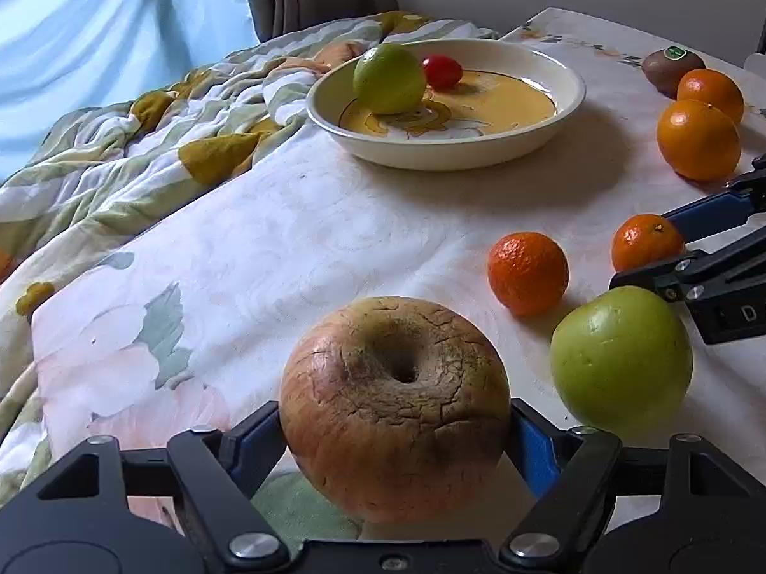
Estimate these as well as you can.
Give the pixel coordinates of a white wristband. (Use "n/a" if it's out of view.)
n/a
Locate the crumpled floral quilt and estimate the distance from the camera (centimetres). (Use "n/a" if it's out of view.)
(13, 213), 58.0 cm
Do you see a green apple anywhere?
yes
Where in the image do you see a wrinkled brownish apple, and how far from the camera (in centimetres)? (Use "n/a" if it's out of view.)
(397, 407), 11.1 cm
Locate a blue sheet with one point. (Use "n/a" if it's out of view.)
(44, 23)
